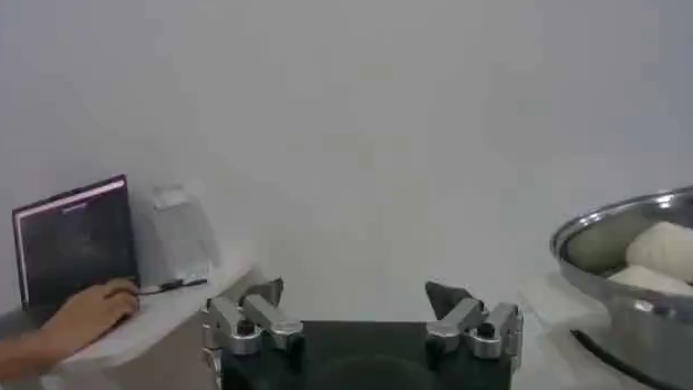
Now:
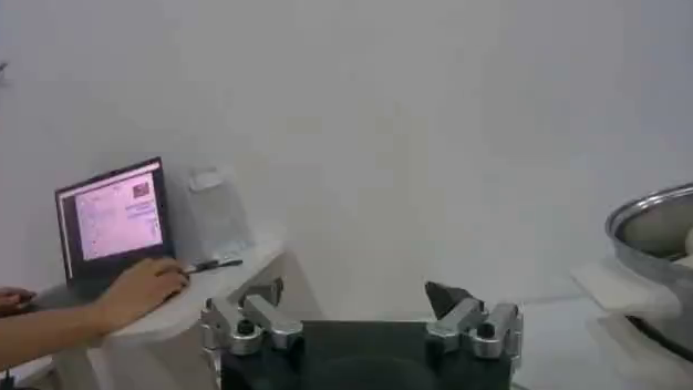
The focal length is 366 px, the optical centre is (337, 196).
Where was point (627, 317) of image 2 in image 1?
[572, 332]
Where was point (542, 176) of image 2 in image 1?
[502, 193]
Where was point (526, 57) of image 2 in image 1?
[483, 78]
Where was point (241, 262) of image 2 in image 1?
[206, 281]
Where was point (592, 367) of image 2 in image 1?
[550, 380]
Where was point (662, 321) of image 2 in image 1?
[600, 336]
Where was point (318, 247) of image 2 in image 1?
[286, 265]
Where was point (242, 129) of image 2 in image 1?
[210, 146]
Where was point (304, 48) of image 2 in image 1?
[271, 67]
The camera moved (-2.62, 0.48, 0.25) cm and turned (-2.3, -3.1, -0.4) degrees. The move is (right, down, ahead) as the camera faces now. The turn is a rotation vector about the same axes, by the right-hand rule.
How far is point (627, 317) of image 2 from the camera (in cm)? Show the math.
Match in image 1: (572, 332)
Lens distortion: small
With the camera's turn undone = (572, 332) rotated by (2.3, 3.1, 0.4) degrees = (596, 322)
Shift in x = 596 - 627 = -31 px
Pixels from centre = 596 - 337 = 259 px
Depth = (focal length * move right - pixels from centre * move ahead) / shift = (366 * (-2.62) - 259 * 0.25) / (-31) = (-958.92 - 64.75) / (-31) = -1023.67 / (-31) = 33.0 cm
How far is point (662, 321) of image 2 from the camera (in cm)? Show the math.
Match in image 1: (600, 336)
Lens distortion: small
With the camera's turn undone = (600, 336) rotated by (2.3, 3.1, 0.4) degrees = (626, 327)
Shift in x = 626 - 662 = -36 px
Pixels from centre = 626 - 337 = 289 px
Depth = (focal length * move right - pixels from centre * move ahead) / shift = (366 * (-2.62) - 289 * 0.25) / (-36) = (-958.92 - 72.25) / (-36) = -1031.17 / (-36) = 28.6 cm
